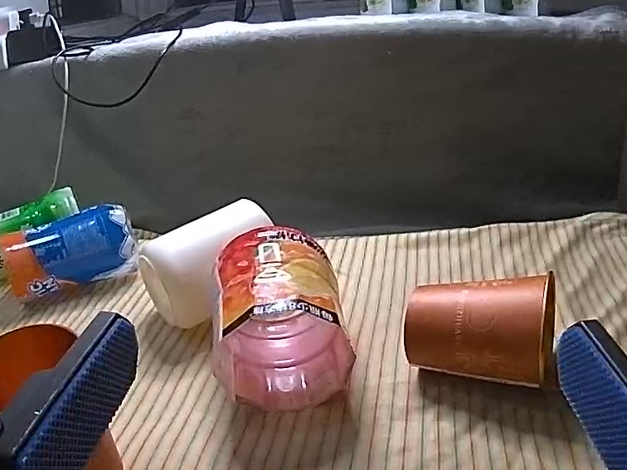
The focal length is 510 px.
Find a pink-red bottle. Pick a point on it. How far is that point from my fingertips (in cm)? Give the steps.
Where the fingertips would meet: at (349, 317), depth ≈ 12.9 cm
Pink-red bottle: at (284, 324), depth ≈ 25.7 cm
Forward = object depth - fingertip depth = 25.7 - 12.9 = 12.8 cm
Right of the fingertips ≈ -3.3 cm
Down from the fingertips ≈ 4.0 cm
Total distance = √(forward² + right² + down²) = √(12.8² + (-3.3)² + 4.0²) = 13.8 cm
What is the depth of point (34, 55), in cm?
53.7
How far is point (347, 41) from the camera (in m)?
0.486
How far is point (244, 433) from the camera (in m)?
0.266
